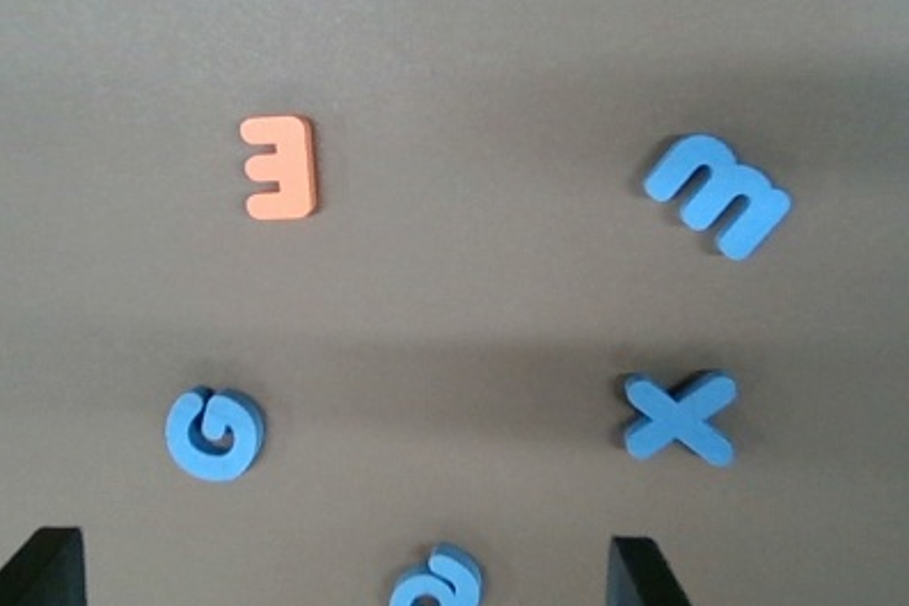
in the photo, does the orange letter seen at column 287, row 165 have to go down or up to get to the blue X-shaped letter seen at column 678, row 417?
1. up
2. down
2
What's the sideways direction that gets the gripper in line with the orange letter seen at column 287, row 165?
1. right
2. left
2
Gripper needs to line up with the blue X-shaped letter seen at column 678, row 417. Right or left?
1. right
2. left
1
